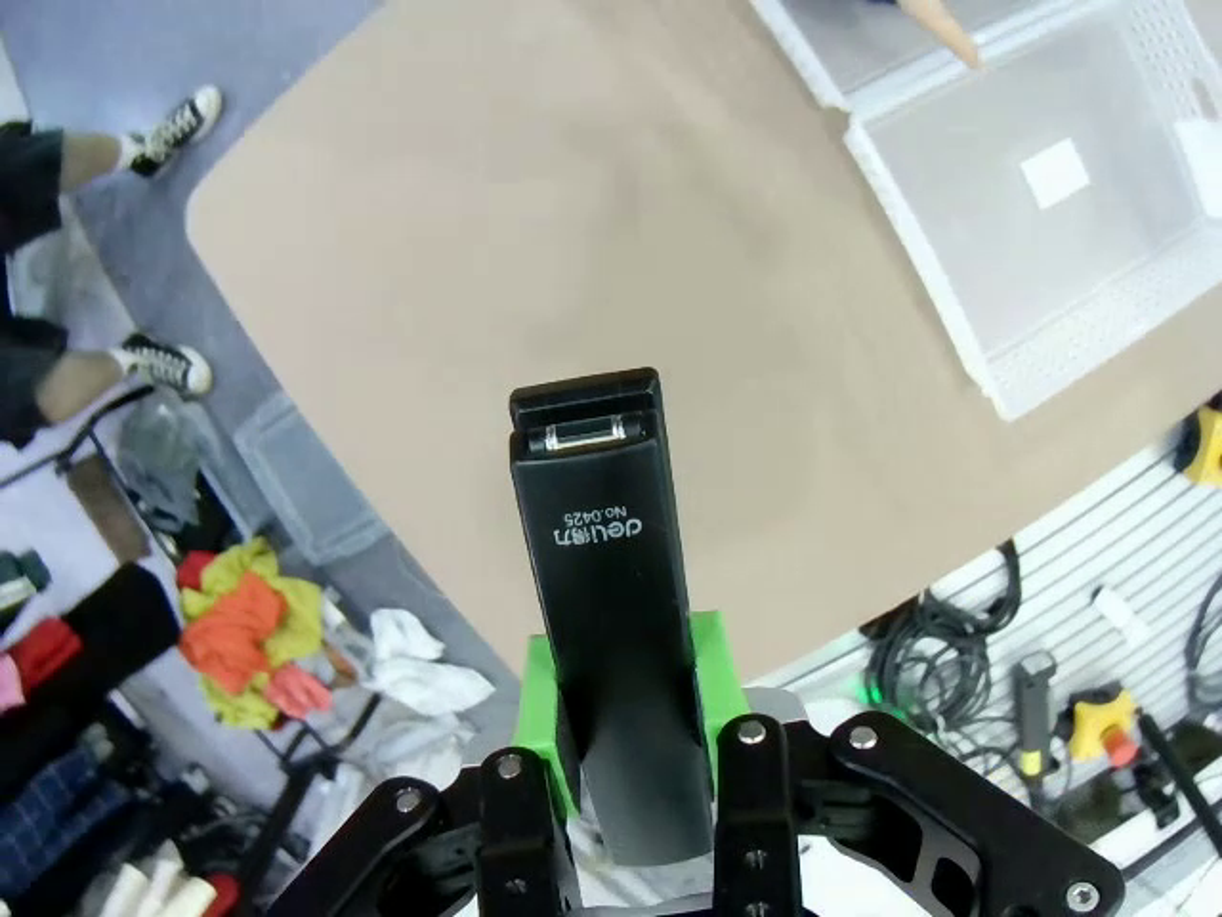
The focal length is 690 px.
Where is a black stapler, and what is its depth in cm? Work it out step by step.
Position in the image: (600, 574)
Endpoints: (547, 629), (689, 611)
Span in the image = sqrt((689 - 547)**2 + (629 - 611)**2) = 143 px
Real span ~ 2.8 cm
Depth = focal length * real span / span in the image = 690 * 2.8 / 143 = 13.5 cm
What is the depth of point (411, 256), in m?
0.444
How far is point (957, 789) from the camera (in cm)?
8.7
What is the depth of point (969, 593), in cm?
63.1
